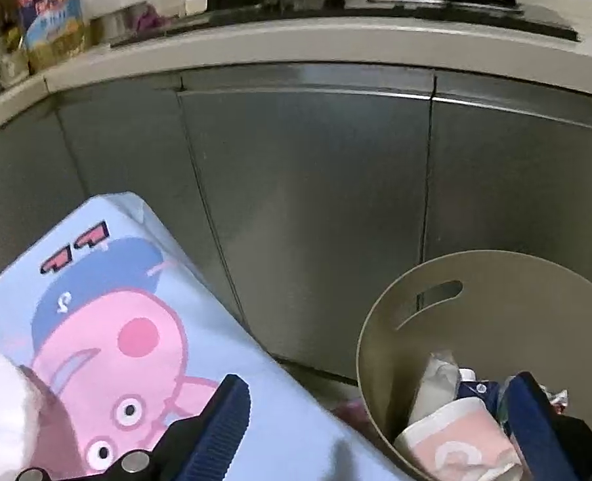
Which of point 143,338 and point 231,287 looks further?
point 231,287

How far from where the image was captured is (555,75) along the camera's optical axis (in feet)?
1.024

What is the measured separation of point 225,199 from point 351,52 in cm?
33.1

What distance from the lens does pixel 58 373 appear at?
23.7cm

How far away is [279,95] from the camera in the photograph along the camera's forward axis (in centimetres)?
49.4

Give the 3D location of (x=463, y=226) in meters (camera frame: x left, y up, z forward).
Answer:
(-0.210, 0.019, 0.478)

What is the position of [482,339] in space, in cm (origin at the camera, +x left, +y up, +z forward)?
(-17.1, -9.2, 33.8)

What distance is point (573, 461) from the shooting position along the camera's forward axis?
0.190 feet

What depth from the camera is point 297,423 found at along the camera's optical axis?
0.190 meters

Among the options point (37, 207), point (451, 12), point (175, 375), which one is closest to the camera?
point (175, 375)

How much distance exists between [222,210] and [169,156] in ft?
0.433

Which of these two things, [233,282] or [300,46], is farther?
[233,282]

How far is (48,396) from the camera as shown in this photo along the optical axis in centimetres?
22.3

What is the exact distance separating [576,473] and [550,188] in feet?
1.387

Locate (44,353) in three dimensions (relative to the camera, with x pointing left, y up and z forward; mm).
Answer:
(193, -77, 252)

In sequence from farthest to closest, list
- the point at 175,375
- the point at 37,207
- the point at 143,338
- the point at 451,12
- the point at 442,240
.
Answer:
the point at 37,207
the point at 442,240
the point at 451,12
the point at 143,338
the point at 175,375

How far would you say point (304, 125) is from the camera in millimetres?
504

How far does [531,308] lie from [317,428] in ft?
0.760

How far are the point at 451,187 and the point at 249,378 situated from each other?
1.152ft

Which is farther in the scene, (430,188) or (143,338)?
(430,188)

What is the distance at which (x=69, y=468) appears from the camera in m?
0.184

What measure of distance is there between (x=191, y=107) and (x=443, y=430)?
1.747ft

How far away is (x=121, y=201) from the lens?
0.389m
